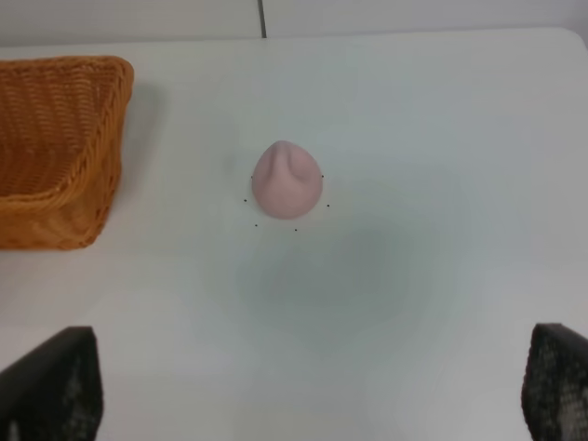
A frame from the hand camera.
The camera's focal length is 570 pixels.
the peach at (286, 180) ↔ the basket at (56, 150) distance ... 25.1 cm.
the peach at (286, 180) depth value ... 47.6 cm.
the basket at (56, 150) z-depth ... 57.0 cm.
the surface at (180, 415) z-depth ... 38.5 cm.
